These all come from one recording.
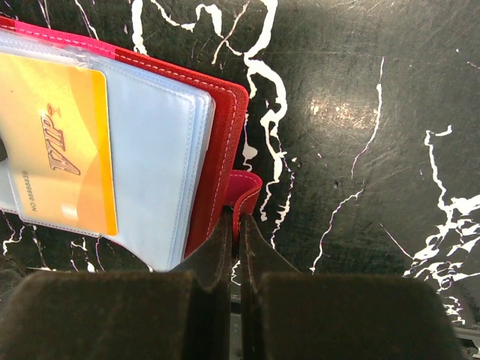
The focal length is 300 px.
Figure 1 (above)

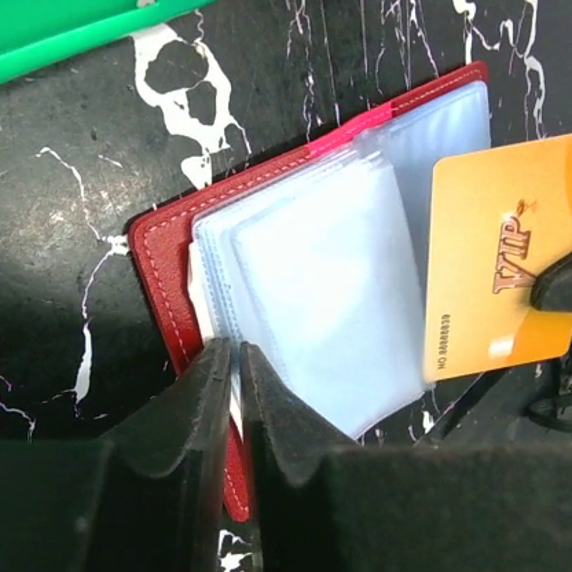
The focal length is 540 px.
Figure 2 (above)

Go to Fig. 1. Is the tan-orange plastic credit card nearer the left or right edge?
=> left
